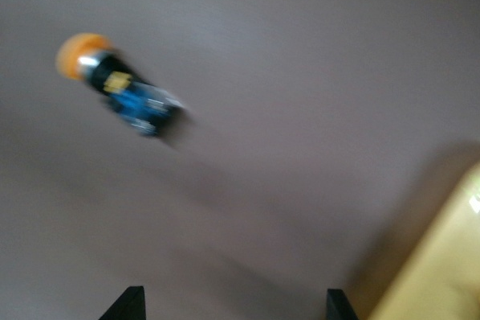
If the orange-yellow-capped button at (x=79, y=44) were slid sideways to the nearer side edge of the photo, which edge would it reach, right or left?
Left
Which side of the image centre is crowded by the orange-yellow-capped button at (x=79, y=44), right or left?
Left
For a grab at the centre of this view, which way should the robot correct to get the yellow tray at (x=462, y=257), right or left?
Right
